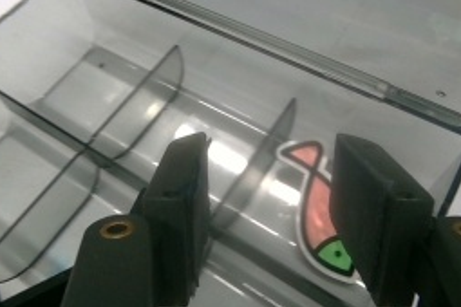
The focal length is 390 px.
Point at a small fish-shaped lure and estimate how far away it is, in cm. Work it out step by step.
Position in the image: (301, 154)
Endpoints: (297, 143), (332, 276)
Span in pixels = √((332 − 297)² + (276 − 143)²) = 138 px
Physical span ≈ 5.6 cm
Distance = focal length × physical span ÷ span in pixels = 390 × 5.6 ÷ 138 = 15.8 cm
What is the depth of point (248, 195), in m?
0.157
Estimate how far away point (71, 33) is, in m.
0.196
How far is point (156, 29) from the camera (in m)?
0.181
